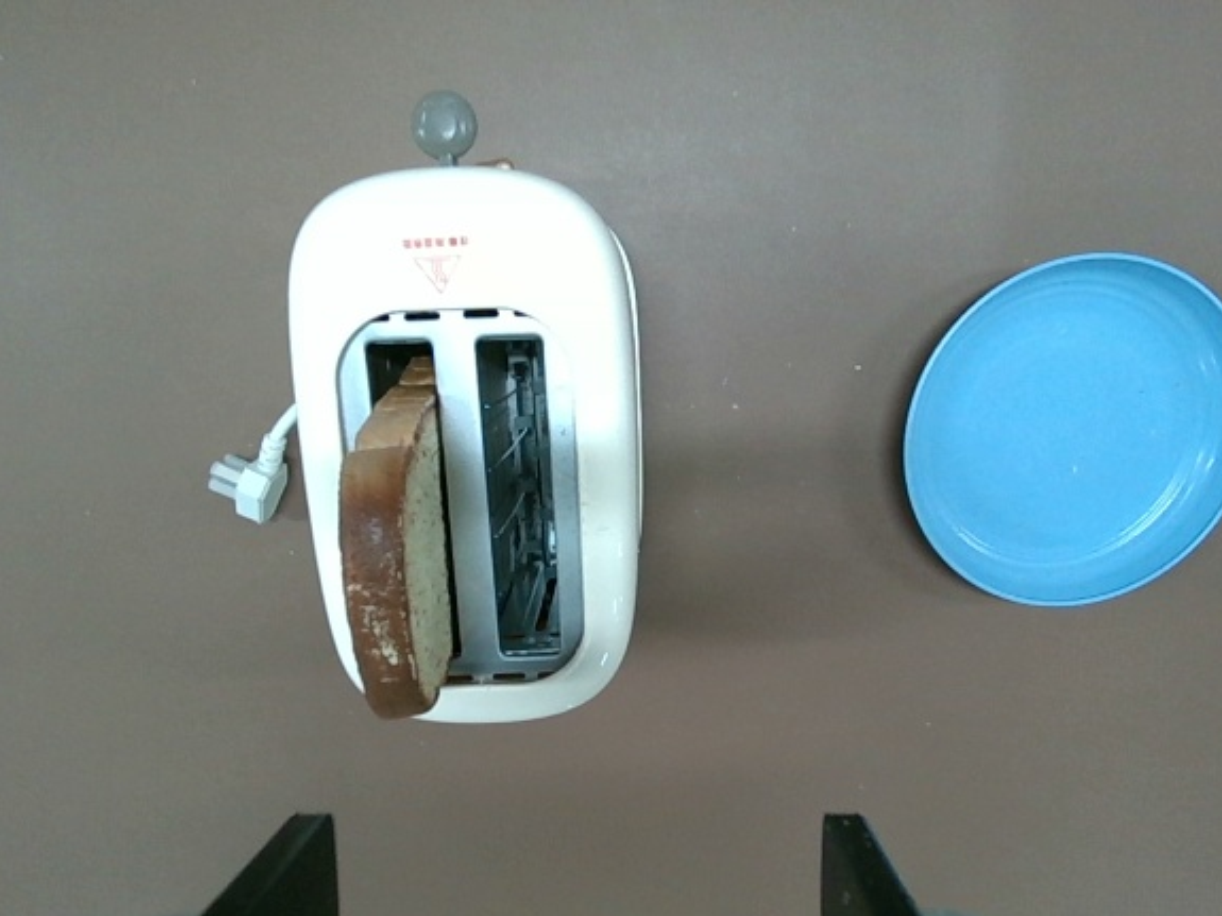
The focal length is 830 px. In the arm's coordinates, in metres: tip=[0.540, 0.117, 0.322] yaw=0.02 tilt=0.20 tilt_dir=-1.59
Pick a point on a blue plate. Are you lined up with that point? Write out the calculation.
Blue plate: pixel (1087, 404)
Going straight down, the gripper lands at: (610, 553)
Gap right in the image ~ 0.270 m
Gap up in the image ~ 0.031 m
Image right, in the arm's axes = (cos(yaw), sin(yaw)) = (cos(0.02), sin(0.02)) = (1.000, 0.020)
Image up, in the arm's axes = (-sin(yaw), cos(yaw)) = (-0.020, 1.000)
Move = gap right * image right + gap up * image up = 0.270 * (1.000, 0.020) + 0.031 * (-0.020, 1.000) = (0.269, 0.036) m
New position = tip + move = (0.540, 0.117) + (0.269, 0.036) = (0.809, 0.153) m
Distance to move = sqrt(0.269**2 + 0.036**2) = 0.271 m
Lined up (within 0.02 m)? 0.271 >= 0.02, so no
